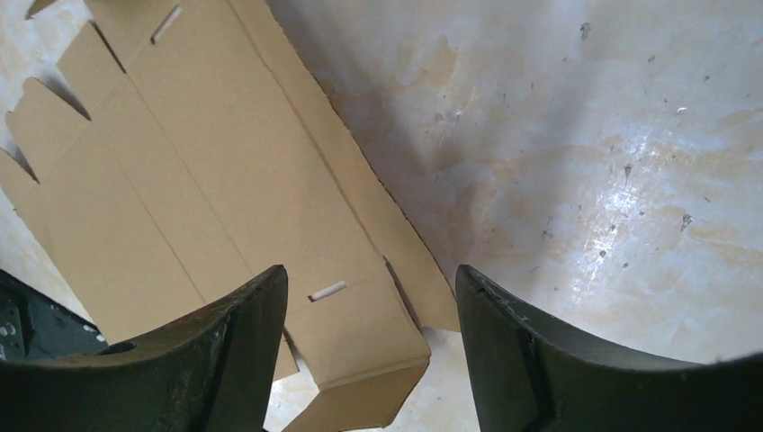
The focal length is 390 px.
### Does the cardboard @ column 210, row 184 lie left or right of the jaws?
left

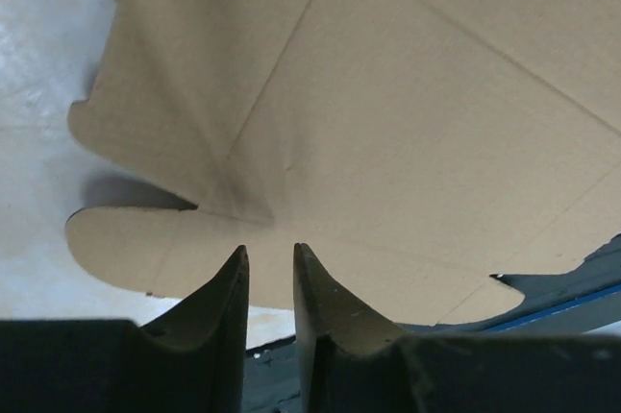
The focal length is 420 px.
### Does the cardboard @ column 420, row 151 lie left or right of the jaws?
right

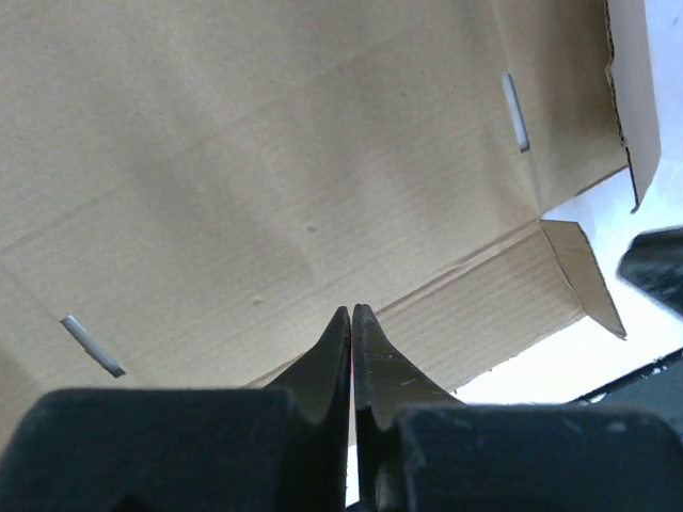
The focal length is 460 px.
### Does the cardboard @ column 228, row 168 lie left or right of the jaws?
left

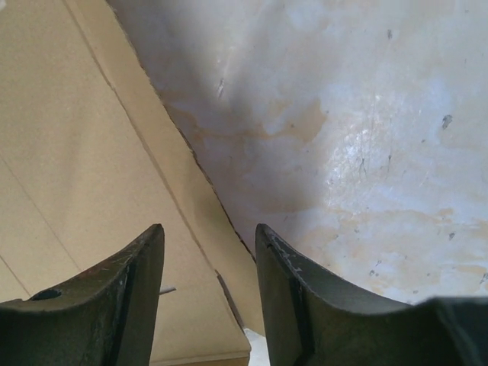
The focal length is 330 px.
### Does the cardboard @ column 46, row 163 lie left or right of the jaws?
left

